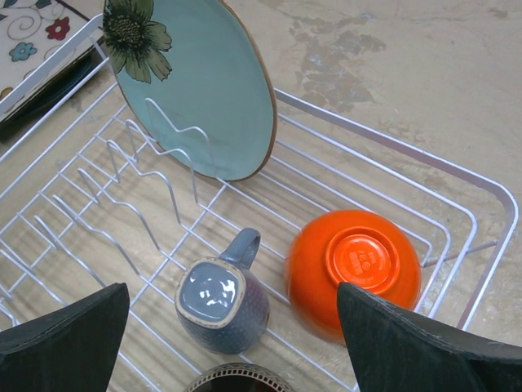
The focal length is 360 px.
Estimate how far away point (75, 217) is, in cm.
39.5
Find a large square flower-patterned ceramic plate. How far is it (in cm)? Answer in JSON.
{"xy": [7, 34], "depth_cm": 49.8}
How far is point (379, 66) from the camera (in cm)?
43.0
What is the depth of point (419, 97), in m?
0.403
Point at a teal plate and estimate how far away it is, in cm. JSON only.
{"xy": [185, 59], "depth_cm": 30.4}
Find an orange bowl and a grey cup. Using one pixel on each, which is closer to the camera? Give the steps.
Orange bowl: pixel (351, 248), depth ≈ 25.6 cm
Grey cup: pixel (221, 298), depth ≈ 22.1 cm
Depths: 22.1 < 25.6
Answer: grey cup
